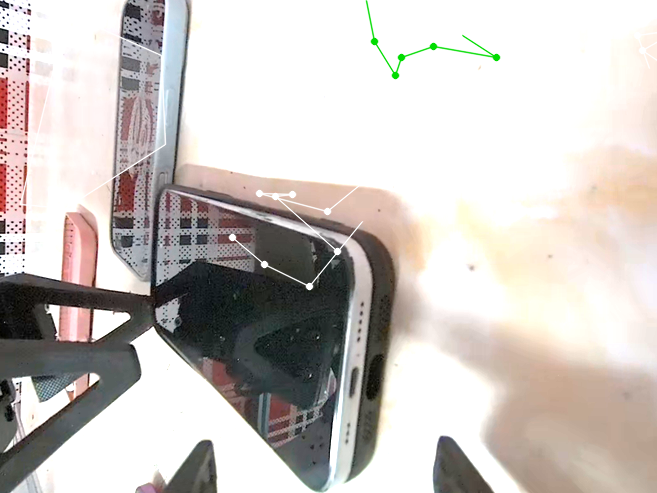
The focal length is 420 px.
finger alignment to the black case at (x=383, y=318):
right 0.019 metres, up 0.015 metres
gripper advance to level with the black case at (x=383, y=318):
0.032 metres
